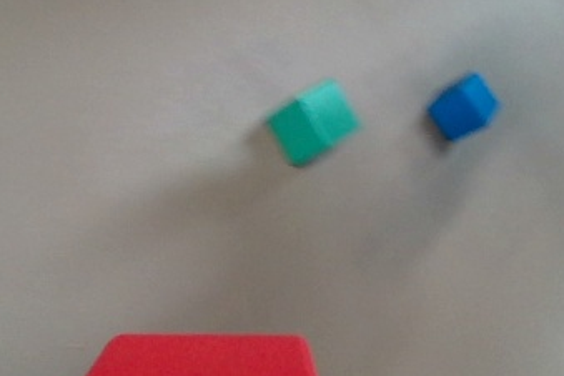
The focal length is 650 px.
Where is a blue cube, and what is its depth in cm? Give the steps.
Location: (465, 105)
Endpoints: (435, 127), (491, 90)
Size in the image = √((491 − 435)² + (127 − 90)²) = 67 px
True size ≈ 7.1 cm
Distance = focal length × true size ÷ size in the image = 650 × 7.1 ÷ 67 = 68.9 cm
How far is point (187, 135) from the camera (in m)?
0.514
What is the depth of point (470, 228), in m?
0.704
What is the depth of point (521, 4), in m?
0.975
